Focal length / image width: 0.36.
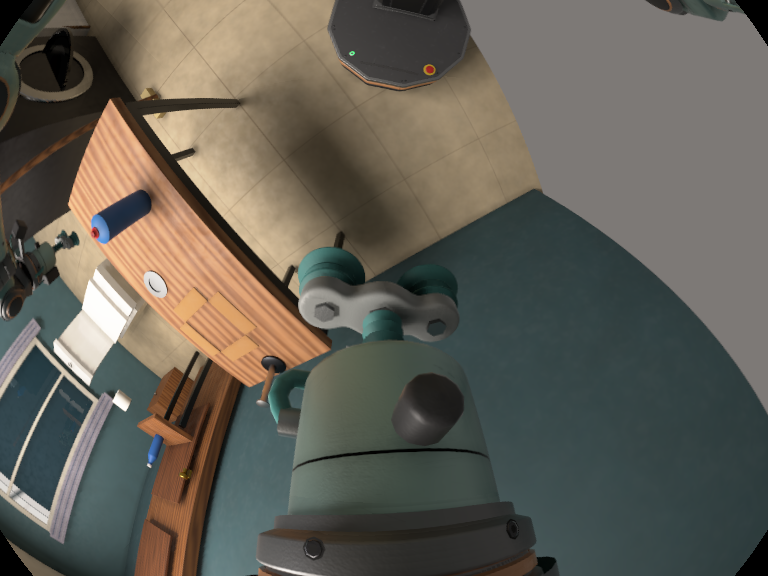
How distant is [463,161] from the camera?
4.201 ft

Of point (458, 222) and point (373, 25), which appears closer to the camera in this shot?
point (373, 25)

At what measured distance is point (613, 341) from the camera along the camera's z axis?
59.1 centimetres

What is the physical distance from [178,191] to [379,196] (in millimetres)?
1028

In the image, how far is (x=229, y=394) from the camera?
4.894 feet

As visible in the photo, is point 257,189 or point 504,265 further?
point 257,189

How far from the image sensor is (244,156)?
1.195 metres

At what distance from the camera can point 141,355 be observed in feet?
6.887

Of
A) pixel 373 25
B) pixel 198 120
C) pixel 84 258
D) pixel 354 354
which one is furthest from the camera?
pixel 84 258

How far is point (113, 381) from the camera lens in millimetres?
1735

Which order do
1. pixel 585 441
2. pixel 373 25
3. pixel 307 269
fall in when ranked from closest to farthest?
pixel 307 269, pixel 585 441, pixel 373 25

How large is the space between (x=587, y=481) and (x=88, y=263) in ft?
11.092

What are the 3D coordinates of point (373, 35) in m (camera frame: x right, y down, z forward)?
(-0.040, -0.964, 0.729)

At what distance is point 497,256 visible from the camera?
115.9 centimetres

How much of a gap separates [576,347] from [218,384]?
2.082 metres

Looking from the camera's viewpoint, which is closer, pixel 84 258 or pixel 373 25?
pixel 373 25

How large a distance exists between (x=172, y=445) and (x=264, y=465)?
3.453 ft

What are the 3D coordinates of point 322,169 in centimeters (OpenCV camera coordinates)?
(-31.3, -60.3, 128.0)

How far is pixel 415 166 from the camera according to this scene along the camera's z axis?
1295 mm

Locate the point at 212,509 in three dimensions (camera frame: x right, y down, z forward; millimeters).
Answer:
(-915, 1182, 910)

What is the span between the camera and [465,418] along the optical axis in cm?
5.6

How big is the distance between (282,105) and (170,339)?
86.18 inches

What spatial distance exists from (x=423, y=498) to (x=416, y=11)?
48.61 inches
